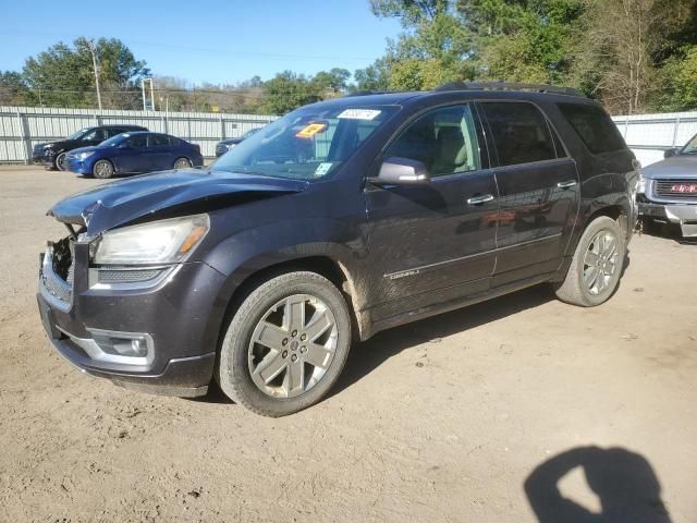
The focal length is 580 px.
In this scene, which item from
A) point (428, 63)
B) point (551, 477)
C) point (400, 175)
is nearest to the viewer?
point (551, 477)

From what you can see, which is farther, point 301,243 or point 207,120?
point 207,120

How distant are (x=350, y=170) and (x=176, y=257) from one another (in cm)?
115

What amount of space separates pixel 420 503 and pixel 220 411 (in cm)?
132

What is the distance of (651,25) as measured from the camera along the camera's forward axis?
2806cm

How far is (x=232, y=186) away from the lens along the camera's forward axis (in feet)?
10.3

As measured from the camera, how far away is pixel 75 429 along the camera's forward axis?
3.08 meters

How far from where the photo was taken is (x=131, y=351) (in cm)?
290

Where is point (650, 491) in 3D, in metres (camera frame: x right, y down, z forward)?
(1.37, 1.04, 2.61)

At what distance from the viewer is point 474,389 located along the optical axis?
360cm

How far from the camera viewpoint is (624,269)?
21.8 feet

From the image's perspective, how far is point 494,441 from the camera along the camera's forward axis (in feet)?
9.89

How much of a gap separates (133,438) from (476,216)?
2501 mm

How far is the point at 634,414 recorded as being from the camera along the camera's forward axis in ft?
10.8

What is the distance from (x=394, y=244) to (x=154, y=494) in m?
1.87

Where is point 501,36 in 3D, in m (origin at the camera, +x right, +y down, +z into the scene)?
(10.97, -16.13, 41.41)

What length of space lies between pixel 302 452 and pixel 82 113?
2621 centimetres

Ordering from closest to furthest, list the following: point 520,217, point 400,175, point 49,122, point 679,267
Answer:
point 400,175 < point 520,217 < point 679,267 < point 49,122

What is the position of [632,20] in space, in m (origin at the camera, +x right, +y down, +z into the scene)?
(13.83, -11.76, 28.14)

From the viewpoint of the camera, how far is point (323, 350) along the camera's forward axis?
331cm

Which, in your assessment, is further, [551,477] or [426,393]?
[426,393]

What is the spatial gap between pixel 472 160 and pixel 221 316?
6.85 feet

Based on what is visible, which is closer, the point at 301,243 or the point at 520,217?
the point at 301,243
